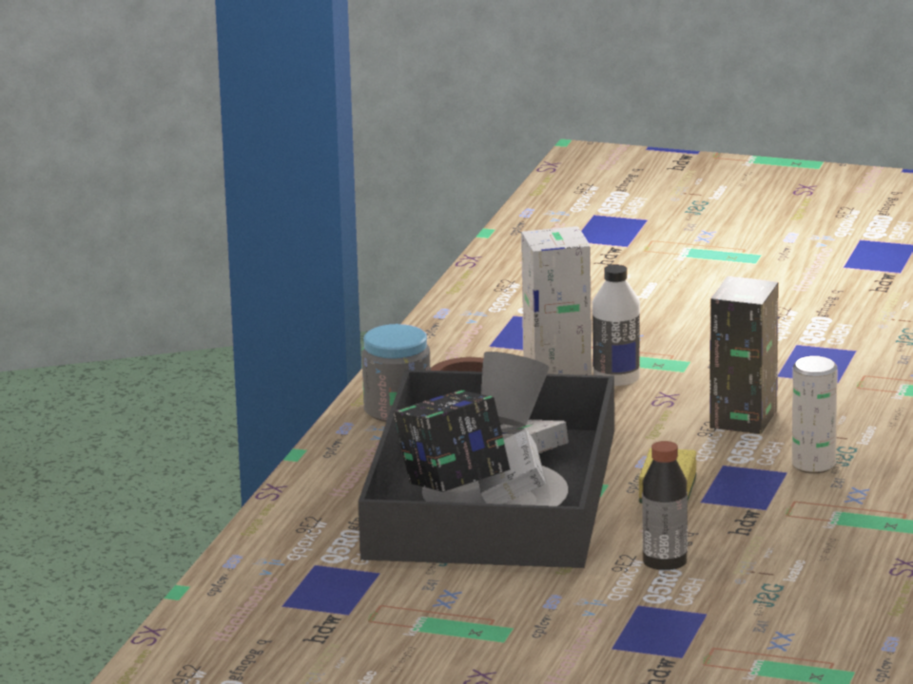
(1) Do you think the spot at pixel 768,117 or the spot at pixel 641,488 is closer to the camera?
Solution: the spot at pixel 641,488
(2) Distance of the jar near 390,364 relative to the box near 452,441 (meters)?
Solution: around 0.31 m
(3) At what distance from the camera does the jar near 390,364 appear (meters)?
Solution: around 4.59 m
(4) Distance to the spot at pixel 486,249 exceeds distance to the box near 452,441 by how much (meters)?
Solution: around 0.86 m
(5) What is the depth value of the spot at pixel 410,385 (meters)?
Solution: around 4.60 m
